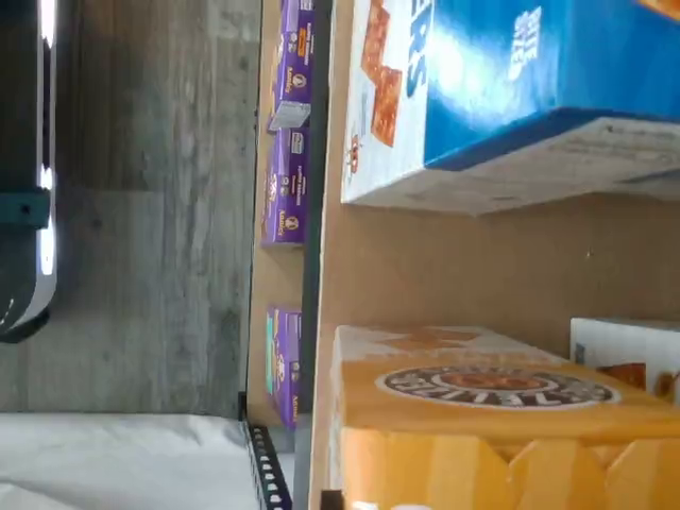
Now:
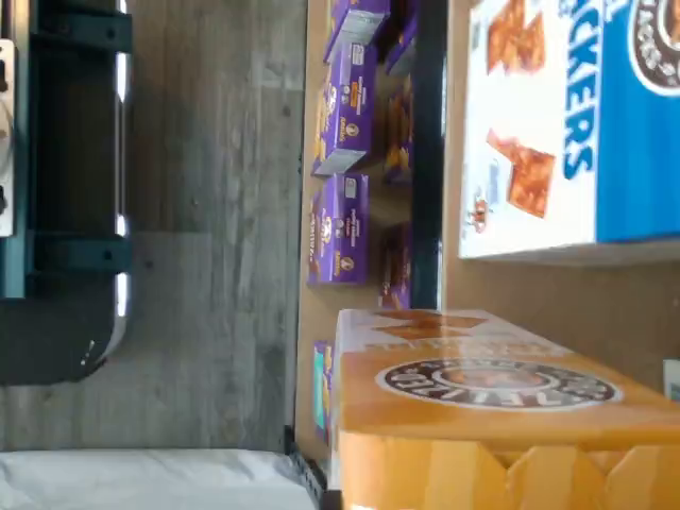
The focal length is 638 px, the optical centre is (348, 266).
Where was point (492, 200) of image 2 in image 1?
[362, 133]
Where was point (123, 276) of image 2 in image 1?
[48, 232]
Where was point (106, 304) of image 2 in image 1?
[26, 260]
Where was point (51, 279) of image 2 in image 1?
out of view
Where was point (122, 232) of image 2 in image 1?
[49, 185]
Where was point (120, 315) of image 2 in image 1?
[45, 273]
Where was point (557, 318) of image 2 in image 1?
[452, 272]
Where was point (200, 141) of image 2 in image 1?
[151, 95]
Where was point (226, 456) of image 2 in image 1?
[176, 421]
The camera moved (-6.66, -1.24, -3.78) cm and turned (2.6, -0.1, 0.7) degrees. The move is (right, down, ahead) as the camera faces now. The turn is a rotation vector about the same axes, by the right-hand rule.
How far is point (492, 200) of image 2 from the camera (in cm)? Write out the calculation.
Match in image 1: (362, 133)
Lens distortion: small
Without the rotation = (362, 133) rotated by (-2.6, 0.1, -0.7) degrees = (362, 163)
Shift in x = 362 - 492 = -130 px
Pixels from centre = 362 - 348 = 14 px
Depth = (focal length × move right - pixels from centre × move ahead) / shift = (638 × (-6.66) - 14 × (-3.78)) / (-130) = (-4249.08 - (-52.92)) / (-130) = -4196.16 / (-130) = 32.3 cm
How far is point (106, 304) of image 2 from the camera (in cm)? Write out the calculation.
Match in image 1: (26, 260)
Lens distortion: small
Without the rotation = (26, 260) rotated by (-2.6, 0.1, -0.7) degrees = (27, 293)
Shift in x = 27 - 106 = -79 px
Pixels from centre = 27 - 348 = -321 px
Depth = (focal length × move right - pixels from centre × move ahead) / shift = (638 × (-6.66) - (-321) × (-3.78)) / (-79) = (-4249.08 - 1213.38) / (-79) = -5462.46 / (-79) = 69.1 cm
